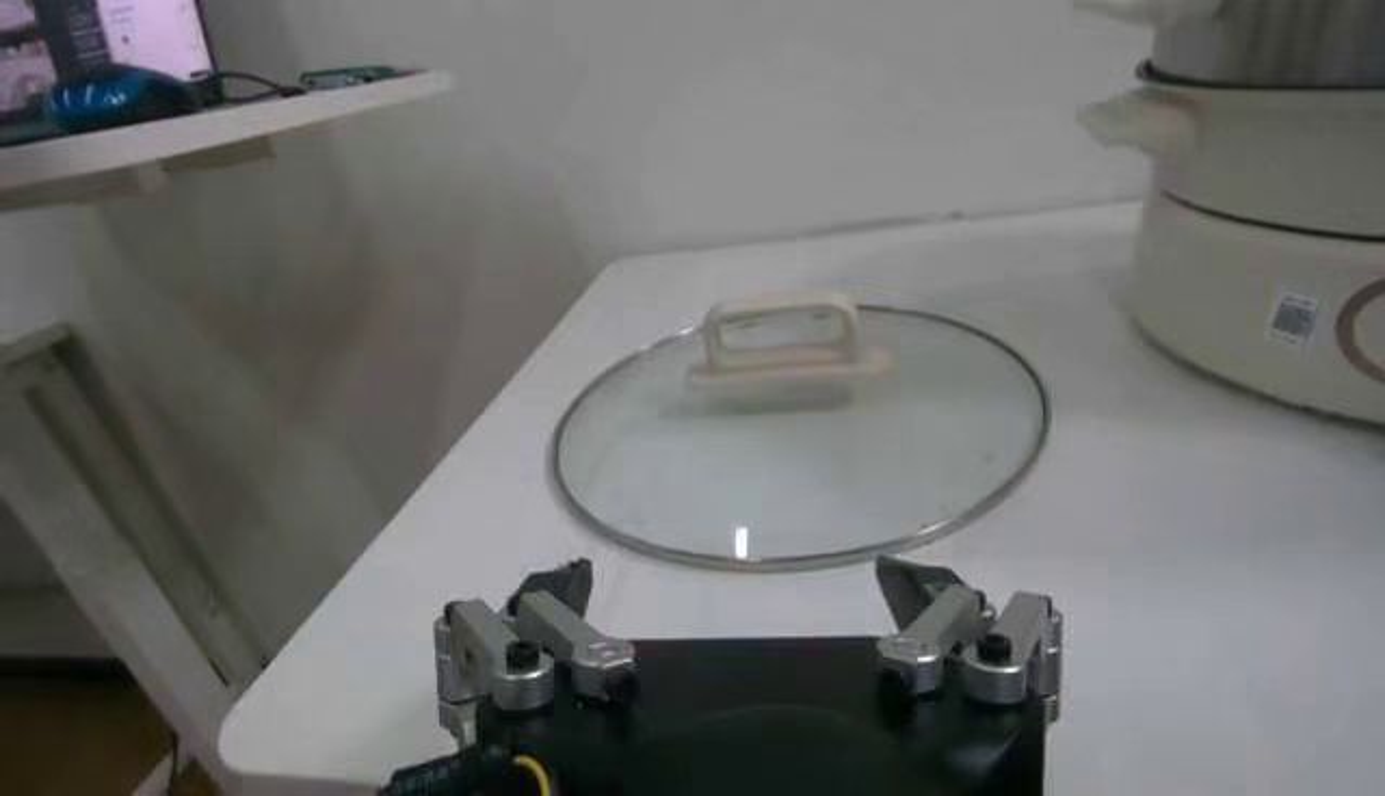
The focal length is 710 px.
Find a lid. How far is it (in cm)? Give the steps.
Position in the image: (801, 435)
Edges: (555, 432), (1046, 432)
Span in pixels = 1046 - 555 = 491 px
Actual span ~ 27.6 cm
Distance from the camera = focal length * actual span / span in pixels = 710 * 27.6 / 491 = 39.9 cm
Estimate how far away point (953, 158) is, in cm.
67.4
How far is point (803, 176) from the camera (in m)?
0.705
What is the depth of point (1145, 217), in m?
0.411
